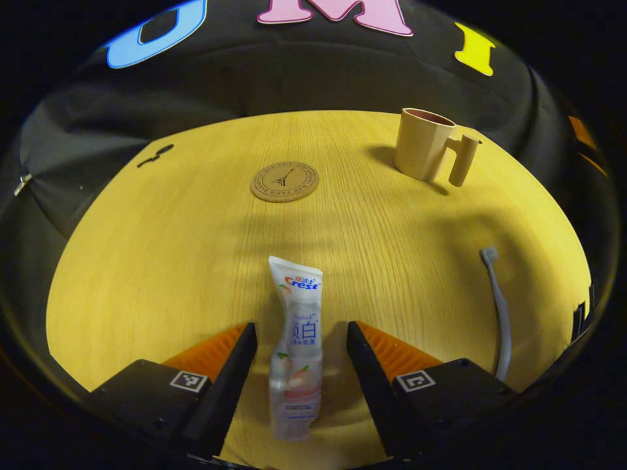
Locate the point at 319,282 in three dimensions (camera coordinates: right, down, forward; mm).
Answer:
(4, 40, 150)

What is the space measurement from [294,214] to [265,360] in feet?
0.542

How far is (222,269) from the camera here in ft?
0.606

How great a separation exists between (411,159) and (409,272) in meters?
0.172

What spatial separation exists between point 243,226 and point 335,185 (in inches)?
4.90

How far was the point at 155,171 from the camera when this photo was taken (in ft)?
1.060

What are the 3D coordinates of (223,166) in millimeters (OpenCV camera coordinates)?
(-144, -127, 301)

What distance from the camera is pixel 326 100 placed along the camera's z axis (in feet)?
1.434

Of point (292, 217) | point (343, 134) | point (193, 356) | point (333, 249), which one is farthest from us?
point (343, 134)

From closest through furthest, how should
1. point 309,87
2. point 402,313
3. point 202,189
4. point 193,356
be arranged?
point 193,356 < point 402,313 < point 202,189 < point 309,87

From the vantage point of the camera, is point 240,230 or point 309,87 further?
point 309,87

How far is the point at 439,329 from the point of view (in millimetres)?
138

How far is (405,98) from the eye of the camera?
41.4 centimetres

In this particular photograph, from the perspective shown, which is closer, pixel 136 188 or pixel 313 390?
pixel 313 390

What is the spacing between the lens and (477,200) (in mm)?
235

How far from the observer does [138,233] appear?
0.716 feet

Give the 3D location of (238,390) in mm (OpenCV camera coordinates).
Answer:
(-40, 98, 80)

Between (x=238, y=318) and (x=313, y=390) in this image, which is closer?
(x=313, y=390)

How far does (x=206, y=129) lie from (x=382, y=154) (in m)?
0.452

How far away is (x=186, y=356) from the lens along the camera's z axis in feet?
0.271

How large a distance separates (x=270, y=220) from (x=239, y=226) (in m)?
0.036

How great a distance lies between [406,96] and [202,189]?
0.566 m

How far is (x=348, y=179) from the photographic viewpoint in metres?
0.262
